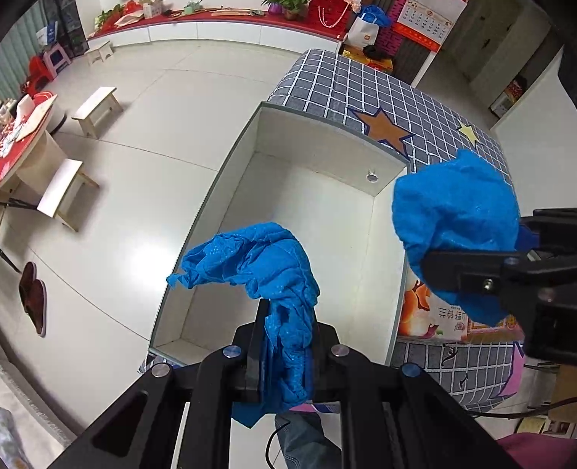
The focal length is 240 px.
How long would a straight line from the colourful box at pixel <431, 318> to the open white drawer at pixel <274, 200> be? 24.9 centimetres.
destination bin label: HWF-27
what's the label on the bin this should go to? HWF-27
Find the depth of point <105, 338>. 63.4 centimetres.
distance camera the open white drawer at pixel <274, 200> 31.0 centimetres.
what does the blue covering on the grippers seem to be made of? thin, crinkly plastic or rubbery film
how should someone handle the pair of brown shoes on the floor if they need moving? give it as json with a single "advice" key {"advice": "pick both shoes up together by the heels and set them down side by side, out of the walkway"}
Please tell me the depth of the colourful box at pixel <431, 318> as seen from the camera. 22.4 centimetres.
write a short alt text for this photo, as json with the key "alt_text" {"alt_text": "overhead view of a robot's black arms with blue-wrapped grippers near an empty, open-topped white bin in a tiled room"}
